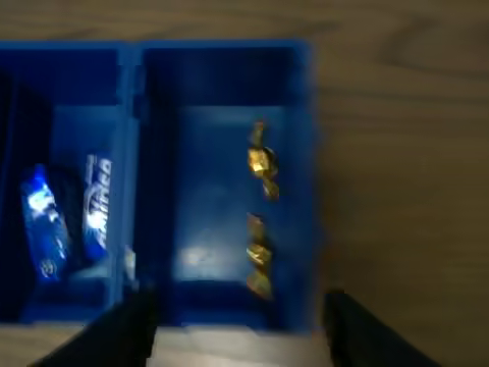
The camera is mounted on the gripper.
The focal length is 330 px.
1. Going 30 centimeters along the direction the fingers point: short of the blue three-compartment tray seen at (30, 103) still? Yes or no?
no
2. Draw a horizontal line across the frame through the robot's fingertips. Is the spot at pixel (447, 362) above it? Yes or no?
no
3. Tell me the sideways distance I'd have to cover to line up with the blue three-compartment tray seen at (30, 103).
left by 6.2 inches
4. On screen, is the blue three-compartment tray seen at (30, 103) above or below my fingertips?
above
